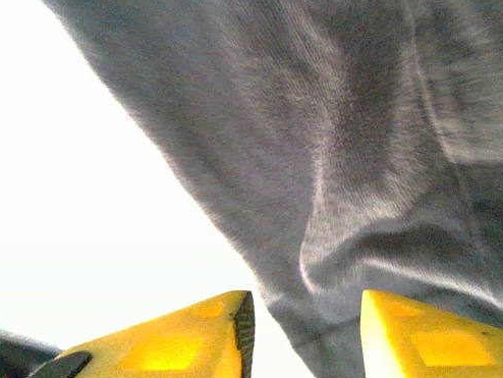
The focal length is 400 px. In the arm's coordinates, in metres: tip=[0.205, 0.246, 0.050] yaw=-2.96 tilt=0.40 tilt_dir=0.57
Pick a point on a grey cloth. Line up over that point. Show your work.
Grey cloth: at (384, 95)
Going straight down, the gripper lands at: (351, 207)
Error right in the image ≈ 0.006 m
Error up in the image ≈ 0.039 m
Image right, in the arm's axes = (cos(yaw), sin(yaw)) = (cos(-2.96), sin(-2.96)) = (-0.984, -0.181)
Image up, in the arm's axes = (-sin(yaw), cos(yaw)) = (0.181, -0.984)
Move = error right * image right + error up * image up = 0.006 * (-0.984, -0.181) + 0.039 * (0.181, -0.984) = (0.001, -0.039) m
New position = tip + move = (0.205, 0.246) + (0.001, -0.039) = (0.206, 0.207) m
Distance to move = sqrt(0.001^2 + (-0.039)^2) = 0.039 m
Lined up before the move (within 0.02 m)? 0.039 >= 0.02, so no
